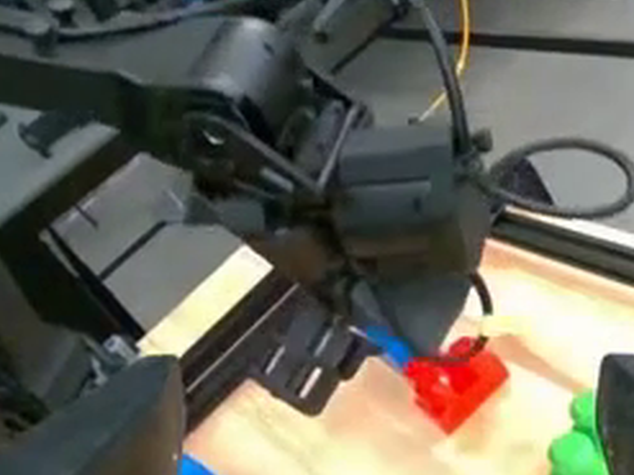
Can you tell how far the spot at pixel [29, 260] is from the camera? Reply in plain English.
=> The camera depth at the spot at pixel [29, 260] is 40.5 inches.
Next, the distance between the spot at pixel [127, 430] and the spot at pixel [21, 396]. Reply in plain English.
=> The direct distance between the spot at pixel [127, 430] and the spot at pixel [21, 396] works out to 23.2 inches.
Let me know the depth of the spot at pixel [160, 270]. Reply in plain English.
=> The depth of the spot at pixel [160, 270] is 117.6 inches.
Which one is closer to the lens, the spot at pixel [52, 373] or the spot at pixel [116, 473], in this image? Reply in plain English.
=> Depth-wise, of the spot at pixel [52, 373] and the spot at pixel [116, 473], the nearer is the spot at pixel [116, 473].
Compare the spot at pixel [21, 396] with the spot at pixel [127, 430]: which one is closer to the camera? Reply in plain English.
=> Of the spot at pixel [21, 396] and the spot at pixel [127, 430], the lower depth value goes to the spot at pixel [127, 430].
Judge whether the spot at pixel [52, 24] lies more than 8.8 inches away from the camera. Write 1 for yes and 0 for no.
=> 1
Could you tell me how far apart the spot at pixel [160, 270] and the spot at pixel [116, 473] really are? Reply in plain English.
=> Between the spot at pixel [160, 270] and the spot at pixel [116, 473], the distance is 116.5 inches.
